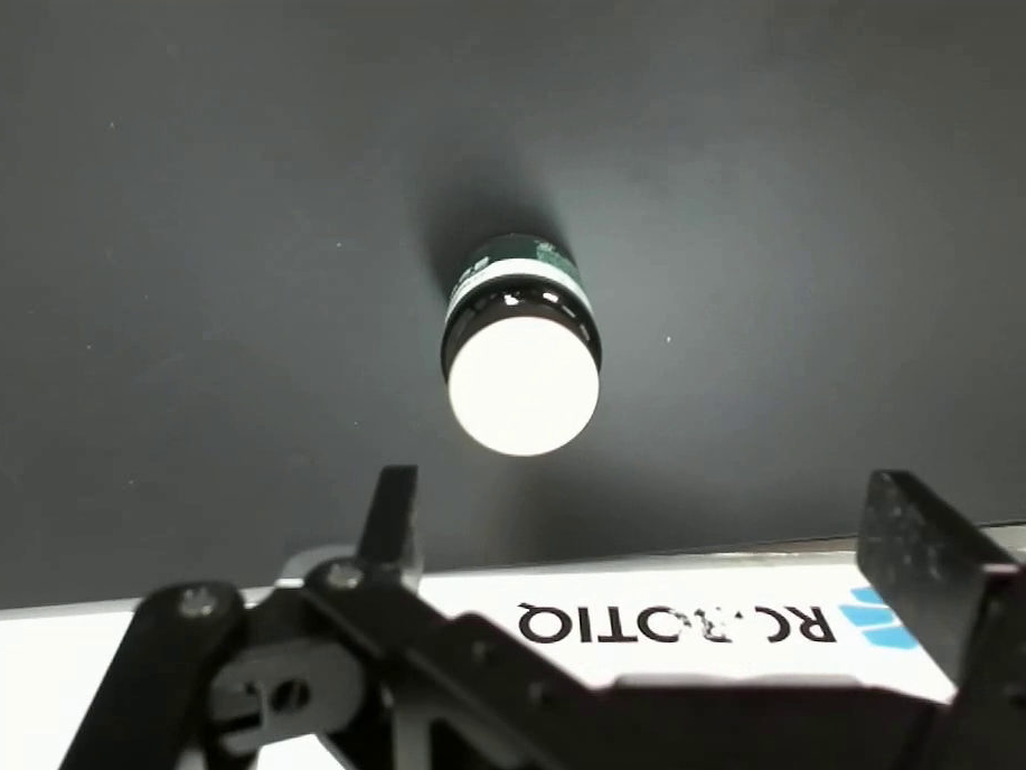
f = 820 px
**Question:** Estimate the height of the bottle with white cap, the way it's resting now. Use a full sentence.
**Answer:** In this pose, the height of the bottle with white cap is 11.9 centimetres.

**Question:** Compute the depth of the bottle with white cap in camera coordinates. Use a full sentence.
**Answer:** The distance between the lens and the bottle with white cap is 28.7 centimetres.

